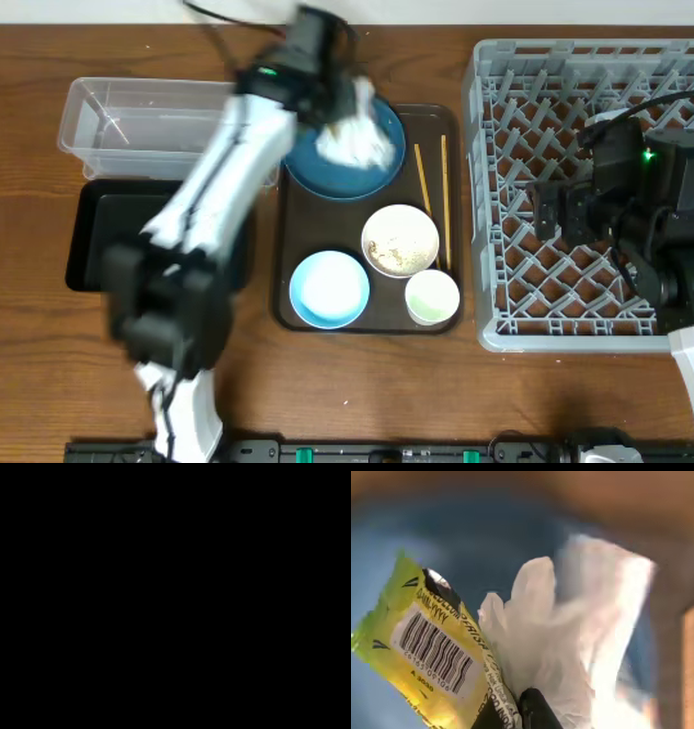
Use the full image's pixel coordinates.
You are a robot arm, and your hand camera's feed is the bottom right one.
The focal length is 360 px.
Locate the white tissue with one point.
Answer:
[581, 635]

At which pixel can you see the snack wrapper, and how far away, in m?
[423,651], 0.128 m

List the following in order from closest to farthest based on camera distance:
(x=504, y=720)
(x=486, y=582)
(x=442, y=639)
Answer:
(x=504, y=720)
(x=442, y=639)
(x=486, y=582)

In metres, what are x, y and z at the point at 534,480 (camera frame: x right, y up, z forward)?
(0.009, 0.092, 0.271)

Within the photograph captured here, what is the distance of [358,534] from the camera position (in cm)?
22.4

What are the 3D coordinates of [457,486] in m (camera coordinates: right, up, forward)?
(-0.048, 0.083, 0.253)

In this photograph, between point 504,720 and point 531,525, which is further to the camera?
point 531,525

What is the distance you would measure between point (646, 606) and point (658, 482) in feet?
0.354

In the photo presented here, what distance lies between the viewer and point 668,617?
0.296 m

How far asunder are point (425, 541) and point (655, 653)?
198 mm

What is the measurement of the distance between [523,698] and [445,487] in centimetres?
20.2

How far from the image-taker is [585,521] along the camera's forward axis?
0.281m

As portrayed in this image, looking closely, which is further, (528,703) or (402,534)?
(402,534)

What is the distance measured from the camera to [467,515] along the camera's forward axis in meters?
0.234

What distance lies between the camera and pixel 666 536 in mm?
299

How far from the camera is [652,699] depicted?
29.0 centimetres

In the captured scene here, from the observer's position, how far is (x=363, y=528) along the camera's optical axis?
0.224m

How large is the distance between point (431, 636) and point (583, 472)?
0.689 ft

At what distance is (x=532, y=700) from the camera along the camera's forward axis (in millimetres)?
85
